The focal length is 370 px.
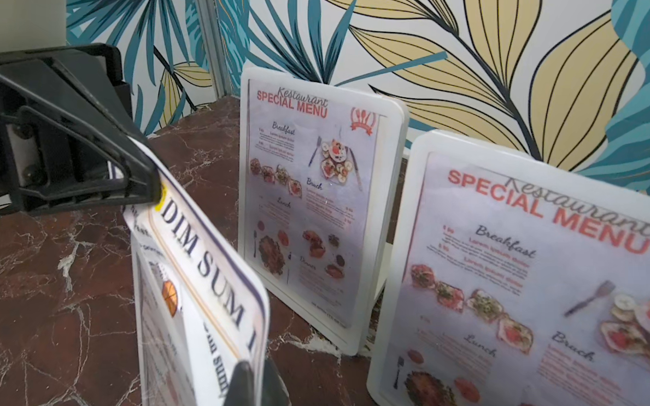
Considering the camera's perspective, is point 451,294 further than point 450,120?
No

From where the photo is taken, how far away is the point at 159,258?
141 millimetres

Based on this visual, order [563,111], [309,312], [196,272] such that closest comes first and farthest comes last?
[196,272]
[309,312]
[563,111]

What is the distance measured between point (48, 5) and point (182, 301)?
0.142 metres

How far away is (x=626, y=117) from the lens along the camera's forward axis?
1.469 feet

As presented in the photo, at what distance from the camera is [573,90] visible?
0.461 m

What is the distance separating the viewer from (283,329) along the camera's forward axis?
1.256 ft

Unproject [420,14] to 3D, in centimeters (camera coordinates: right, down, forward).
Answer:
(12.3, -23.8, 51.3)

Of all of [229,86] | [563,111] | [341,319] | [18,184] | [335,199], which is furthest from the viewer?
[229,86]

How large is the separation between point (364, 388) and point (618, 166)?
0.365 metres

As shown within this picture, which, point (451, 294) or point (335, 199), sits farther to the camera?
point (335, 199)

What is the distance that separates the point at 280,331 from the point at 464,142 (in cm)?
25.5

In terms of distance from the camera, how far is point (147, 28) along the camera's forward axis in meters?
0.685

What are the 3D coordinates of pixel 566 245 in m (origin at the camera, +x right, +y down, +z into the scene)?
(0.110, 0.017, 0.203)

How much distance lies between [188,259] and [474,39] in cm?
48.0

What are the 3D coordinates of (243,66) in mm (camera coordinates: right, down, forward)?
(-185, -287, 790)

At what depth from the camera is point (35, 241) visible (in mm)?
482

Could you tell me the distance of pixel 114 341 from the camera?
1.209ft

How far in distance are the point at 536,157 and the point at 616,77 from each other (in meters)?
0.114

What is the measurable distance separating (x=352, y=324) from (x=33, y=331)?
13.95 inches

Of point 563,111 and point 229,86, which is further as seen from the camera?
point 229,86

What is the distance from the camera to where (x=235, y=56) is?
2.624 feet

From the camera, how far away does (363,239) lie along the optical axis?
0.312 m
